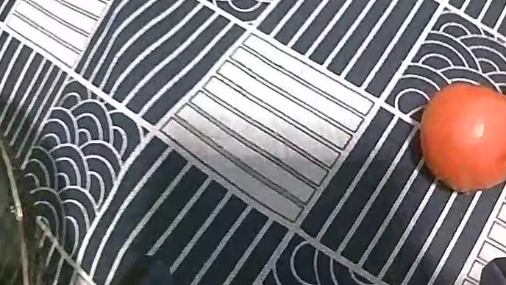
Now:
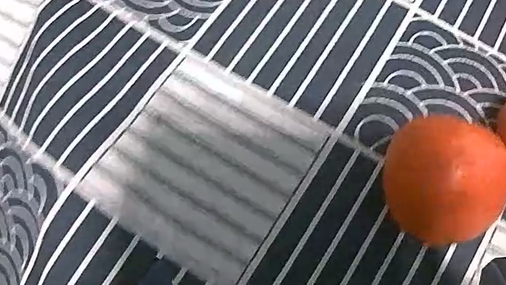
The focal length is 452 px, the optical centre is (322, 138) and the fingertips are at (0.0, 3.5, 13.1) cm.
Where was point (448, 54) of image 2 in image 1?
[472, 42]
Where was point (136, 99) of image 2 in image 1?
[209, 65]
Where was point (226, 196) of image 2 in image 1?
[286, 149]
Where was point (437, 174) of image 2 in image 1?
[463, 136]
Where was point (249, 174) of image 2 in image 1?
[305, 132]
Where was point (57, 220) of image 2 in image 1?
[137, 162]
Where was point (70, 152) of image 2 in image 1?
[150, 106]
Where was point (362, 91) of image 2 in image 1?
[401, 69]
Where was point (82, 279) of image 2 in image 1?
[156, 214]
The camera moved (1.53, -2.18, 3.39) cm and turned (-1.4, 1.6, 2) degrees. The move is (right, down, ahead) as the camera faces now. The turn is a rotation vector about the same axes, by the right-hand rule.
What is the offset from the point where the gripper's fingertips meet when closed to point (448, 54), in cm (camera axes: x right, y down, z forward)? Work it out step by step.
Match in image 1: (472, 42)
Lens distortion: too large to triangulate
Estimated depth ≈ 19.6 cm
Right of the camera ≈ 5.7 cm
Down from the camera ≈ -3.7 cm
Offset = (right, down, depth) - fingertips = (5.7, -3.7, 19.6) - (0.0, 3.5, 13.1) = (5.7, -7.2, 6.5) cm
Between the fingers? no
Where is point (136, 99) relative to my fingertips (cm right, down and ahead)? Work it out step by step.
Match in image 1: (209, 65)
Lens distortion: too large to triangulate
Estimated depth ≈ 17.5 cm
Right of the camera ≈ -7.7 cm
Down from the camera ≈ -1.6 cm
Offset = (right, down, depth) - fingertips = (-7.7, -1.6, 17.5) - (0.0, 3.5, 13.1) = (-7.7, -5.1, 4.4) cm
Between the fingers? no
